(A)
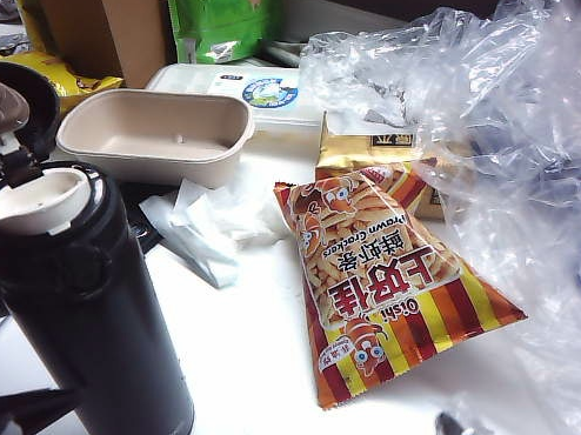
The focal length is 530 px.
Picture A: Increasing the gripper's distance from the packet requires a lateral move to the left.
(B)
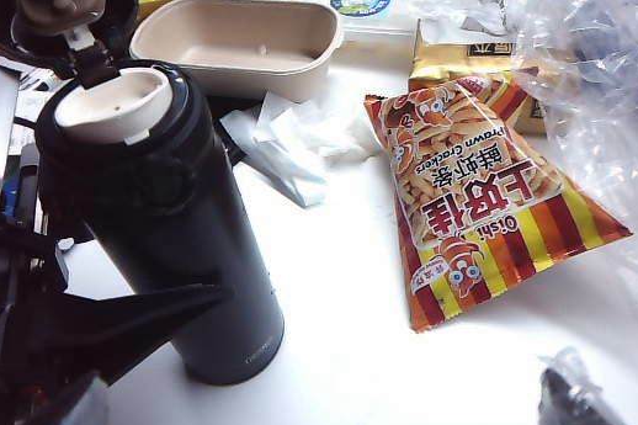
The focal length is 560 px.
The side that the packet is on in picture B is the right.
